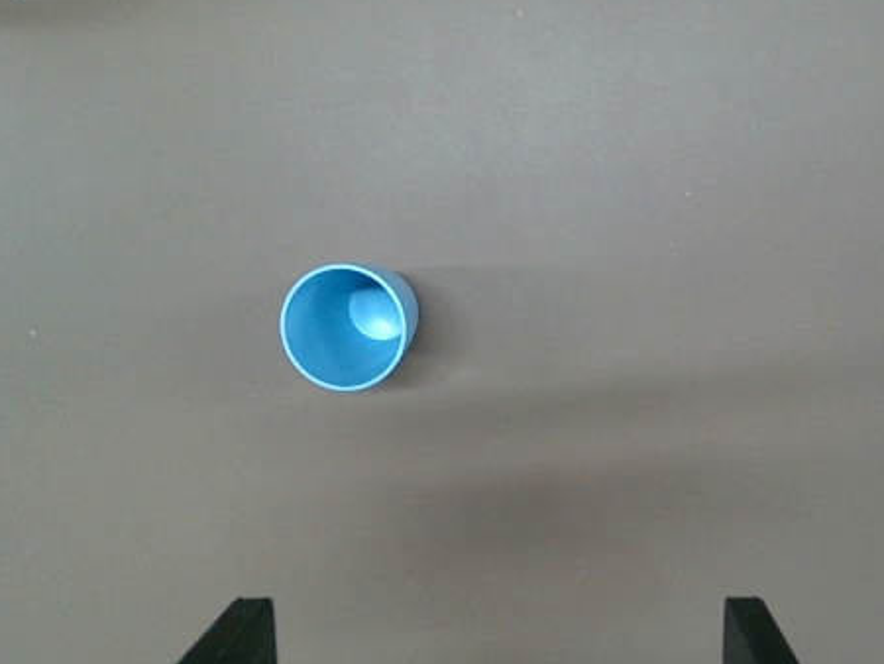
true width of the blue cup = 85 mm
